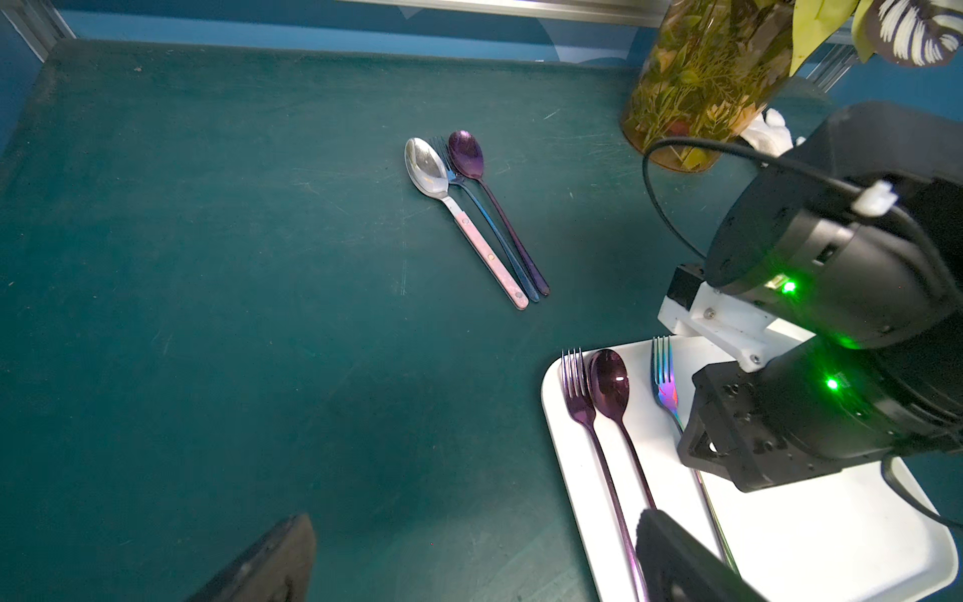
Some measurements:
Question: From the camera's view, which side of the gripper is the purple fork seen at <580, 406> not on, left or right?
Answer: left

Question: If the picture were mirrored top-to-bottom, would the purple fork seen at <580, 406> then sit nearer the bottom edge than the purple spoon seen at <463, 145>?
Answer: no

